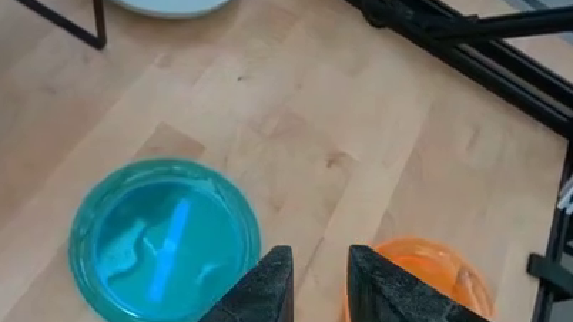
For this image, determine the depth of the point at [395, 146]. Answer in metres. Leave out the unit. 0.513
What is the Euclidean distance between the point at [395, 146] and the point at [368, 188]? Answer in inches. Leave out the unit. 2.7
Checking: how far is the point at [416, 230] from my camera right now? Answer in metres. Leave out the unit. 0.471
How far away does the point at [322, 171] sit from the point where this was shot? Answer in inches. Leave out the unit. 18.5
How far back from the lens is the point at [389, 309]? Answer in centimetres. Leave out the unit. 7.5
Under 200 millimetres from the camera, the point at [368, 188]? nope
